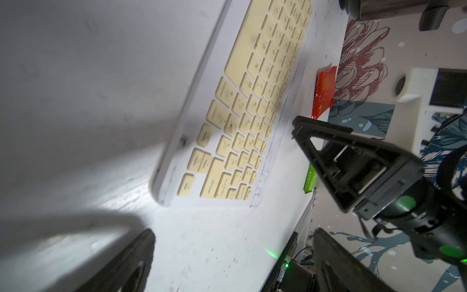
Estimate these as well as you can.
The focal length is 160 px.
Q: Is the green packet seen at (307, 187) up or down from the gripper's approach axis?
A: It's down.
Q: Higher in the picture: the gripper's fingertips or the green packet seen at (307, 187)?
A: The green packet seen at (307, 187) is higher in the picture.
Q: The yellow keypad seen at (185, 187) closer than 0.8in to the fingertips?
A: Nope.
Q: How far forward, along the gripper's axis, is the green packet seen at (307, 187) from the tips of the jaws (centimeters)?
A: Around 25.9cm forward.
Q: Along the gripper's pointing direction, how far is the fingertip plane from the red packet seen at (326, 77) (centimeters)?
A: Looks like 26.9cm.
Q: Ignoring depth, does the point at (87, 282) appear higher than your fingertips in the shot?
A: Nope.
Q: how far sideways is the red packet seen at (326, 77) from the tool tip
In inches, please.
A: Probably 7.1in right.
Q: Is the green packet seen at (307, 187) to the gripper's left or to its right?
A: From what I can see, right.
